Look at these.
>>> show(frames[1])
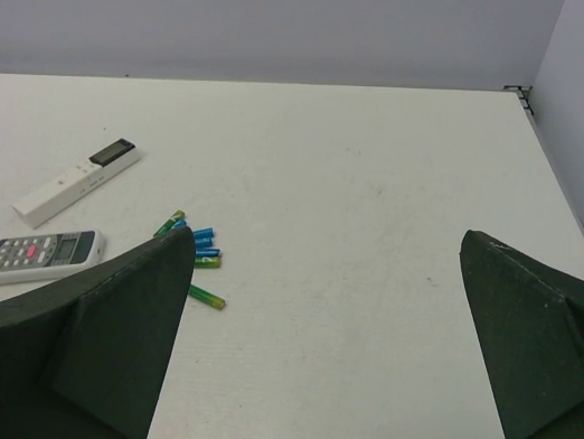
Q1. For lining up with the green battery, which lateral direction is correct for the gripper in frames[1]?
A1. Left.

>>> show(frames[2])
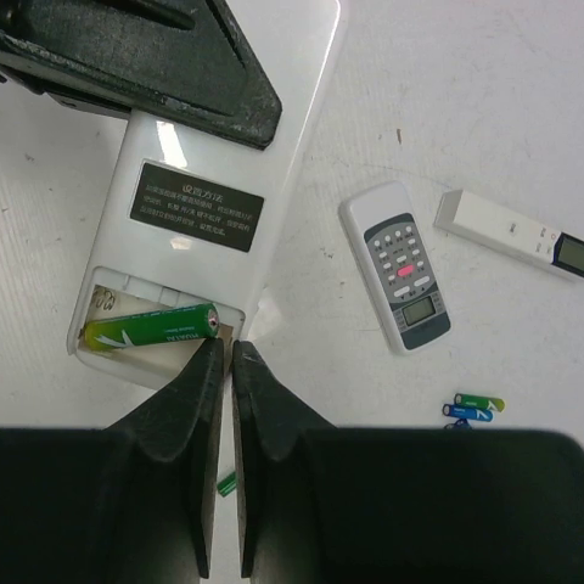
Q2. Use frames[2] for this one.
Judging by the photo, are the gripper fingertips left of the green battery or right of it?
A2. Right.

